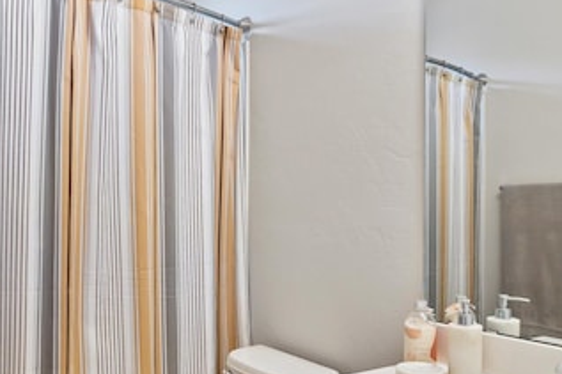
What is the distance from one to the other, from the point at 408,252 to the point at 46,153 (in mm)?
1047

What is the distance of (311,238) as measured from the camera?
1.50 m

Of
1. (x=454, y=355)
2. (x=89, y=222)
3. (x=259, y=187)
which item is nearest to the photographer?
(x=454, y=355)

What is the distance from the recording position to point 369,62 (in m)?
1.35

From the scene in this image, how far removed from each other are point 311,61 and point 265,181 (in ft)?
1.39

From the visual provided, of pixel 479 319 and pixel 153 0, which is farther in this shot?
pixel 153 0

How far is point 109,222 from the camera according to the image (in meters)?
1.47

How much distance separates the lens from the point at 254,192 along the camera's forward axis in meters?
1.75

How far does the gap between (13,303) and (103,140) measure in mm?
540

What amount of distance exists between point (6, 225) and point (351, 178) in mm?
968

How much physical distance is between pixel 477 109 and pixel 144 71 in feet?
3.25

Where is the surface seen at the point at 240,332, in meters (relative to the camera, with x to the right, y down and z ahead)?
(-0.15, 0.52, 1.70)

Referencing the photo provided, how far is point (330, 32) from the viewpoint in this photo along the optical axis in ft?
4.84

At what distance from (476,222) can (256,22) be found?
1067mm

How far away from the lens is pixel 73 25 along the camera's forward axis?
1460 mm

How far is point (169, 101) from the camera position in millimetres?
1639

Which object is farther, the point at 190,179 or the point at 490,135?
the point at 190,179

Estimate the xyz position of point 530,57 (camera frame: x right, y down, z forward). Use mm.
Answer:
(509, -258, 1070)

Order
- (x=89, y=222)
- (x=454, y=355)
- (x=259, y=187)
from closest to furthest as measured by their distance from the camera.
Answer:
(x=454, y=355) → (x=89, y=222) → (x=259, y=187)

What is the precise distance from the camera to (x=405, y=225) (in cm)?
124

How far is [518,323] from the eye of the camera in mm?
1023

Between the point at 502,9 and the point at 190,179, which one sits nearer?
the point at 502,9

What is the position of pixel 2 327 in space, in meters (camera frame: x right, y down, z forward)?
(-0.77, 0.39, 1.28)
